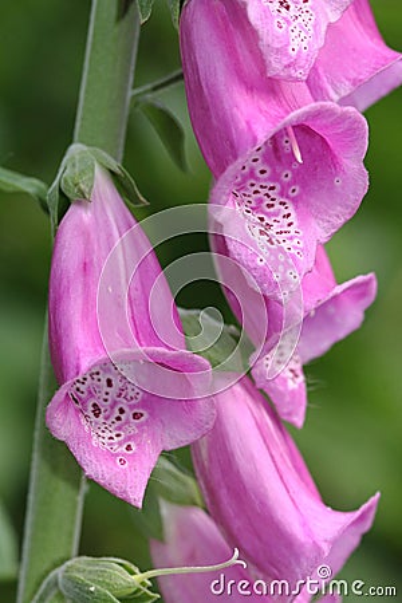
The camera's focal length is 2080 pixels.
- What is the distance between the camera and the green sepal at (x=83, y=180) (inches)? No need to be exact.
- About 12 in
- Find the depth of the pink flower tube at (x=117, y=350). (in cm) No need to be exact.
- About 29 cm
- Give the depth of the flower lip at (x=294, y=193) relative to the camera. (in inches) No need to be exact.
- About 12 in
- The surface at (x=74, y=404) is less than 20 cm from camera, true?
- No
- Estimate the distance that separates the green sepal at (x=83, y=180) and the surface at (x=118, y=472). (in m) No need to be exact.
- About 0.04 m
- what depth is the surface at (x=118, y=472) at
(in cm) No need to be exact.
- About 28 cm
